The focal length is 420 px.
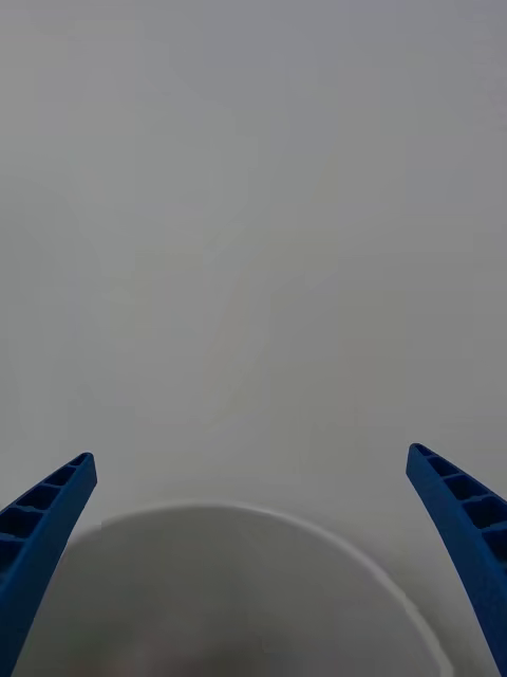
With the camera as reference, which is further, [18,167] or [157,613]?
[18,167]

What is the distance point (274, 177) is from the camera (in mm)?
271

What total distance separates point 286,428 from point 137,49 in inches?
11.89

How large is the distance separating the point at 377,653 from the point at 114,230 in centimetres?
32.1

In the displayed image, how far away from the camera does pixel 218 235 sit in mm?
281

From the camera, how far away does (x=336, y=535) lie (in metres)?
0.243

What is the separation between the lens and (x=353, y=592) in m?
0.223

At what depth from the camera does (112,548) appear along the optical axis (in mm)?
236

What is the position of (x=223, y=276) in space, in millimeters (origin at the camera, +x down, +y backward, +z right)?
(-42, -278, -19)

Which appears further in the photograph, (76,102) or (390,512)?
(76,102)

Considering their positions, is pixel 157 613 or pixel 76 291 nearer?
pixel 157 613

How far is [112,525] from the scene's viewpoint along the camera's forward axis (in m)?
0.236

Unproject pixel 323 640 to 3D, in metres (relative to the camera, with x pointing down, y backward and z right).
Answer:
(0.169, -0.230, 0.040)

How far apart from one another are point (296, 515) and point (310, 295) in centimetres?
13.7

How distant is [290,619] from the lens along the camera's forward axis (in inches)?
9.56

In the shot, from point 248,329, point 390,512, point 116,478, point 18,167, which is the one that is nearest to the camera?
point 390,512

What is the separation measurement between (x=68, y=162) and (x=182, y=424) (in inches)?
9.44

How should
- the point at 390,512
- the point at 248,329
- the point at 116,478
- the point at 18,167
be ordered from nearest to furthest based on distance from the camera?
the point at 390,512, the point at 248,329, the point at 116,478, the point at 18,167

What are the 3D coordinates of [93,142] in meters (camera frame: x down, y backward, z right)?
(-0.159, -0.331, -0.128)

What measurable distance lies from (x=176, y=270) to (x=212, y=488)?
0.506 feet

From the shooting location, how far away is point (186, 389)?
300 millimetres

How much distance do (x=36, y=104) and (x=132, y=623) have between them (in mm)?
404

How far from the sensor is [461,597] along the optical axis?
8.80 inches
